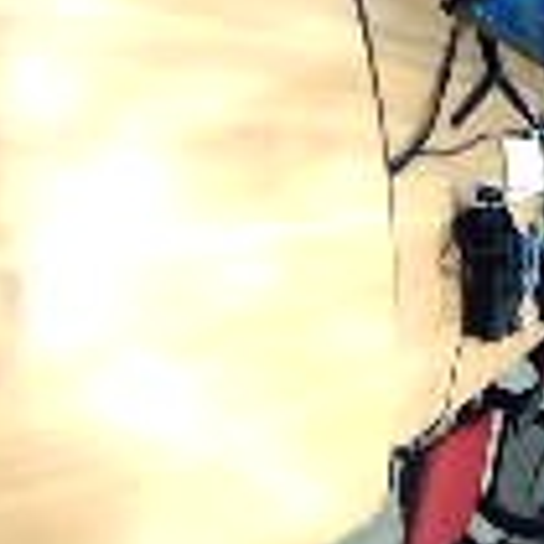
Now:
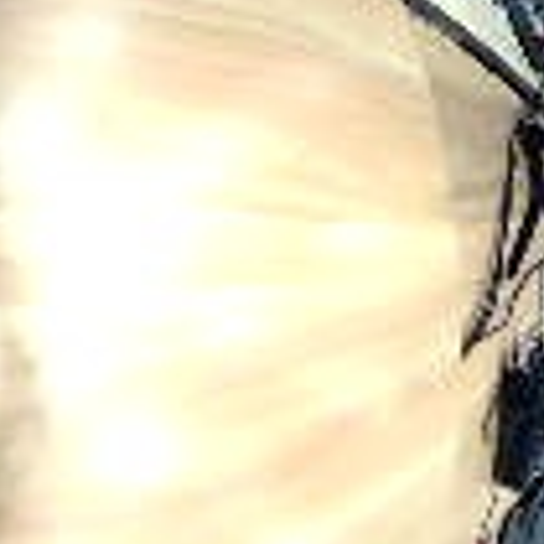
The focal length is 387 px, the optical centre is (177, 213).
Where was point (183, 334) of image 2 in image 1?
[98, 25]
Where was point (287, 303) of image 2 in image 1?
[183, 26]
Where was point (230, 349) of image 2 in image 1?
[134, 43]
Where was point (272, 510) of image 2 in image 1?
[177, 186]
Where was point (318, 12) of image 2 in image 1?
out of view
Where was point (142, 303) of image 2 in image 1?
[69, 2]
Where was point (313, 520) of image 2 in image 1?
[223, 218]
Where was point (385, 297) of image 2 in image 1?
[281, 51]
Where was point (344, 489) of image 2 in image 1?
[254, 199]
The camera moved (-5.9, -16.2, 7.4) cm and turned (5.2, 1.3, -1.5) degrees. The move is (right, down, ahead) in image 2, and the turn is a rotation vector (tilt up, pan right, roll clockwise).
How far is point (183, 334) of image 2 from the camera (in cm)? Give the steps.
Same point in image 1: (98, 25)
Lens distortion: too large to triangulate
Depth by eye ≈ 17.8 cm
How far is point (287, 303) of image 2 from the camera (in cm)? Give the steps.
Same point in image 1: (183, 26)
Lens distortion: too large to triangulate
Depth by eye ≈ 20.6 cm
